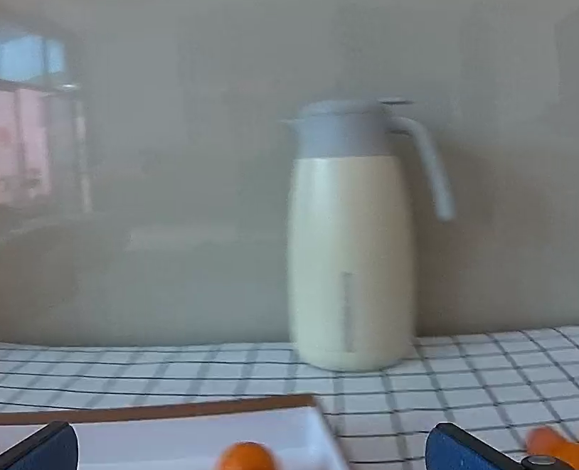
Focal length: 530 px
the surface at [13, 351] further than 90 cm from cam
no

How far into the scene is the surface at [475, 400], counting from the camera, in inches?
about 17.5 in

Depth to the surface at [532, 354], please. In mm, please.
about 542 mm

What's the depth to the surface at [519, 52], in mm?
about 597 mm

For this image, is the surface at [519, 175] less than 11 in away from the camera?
no

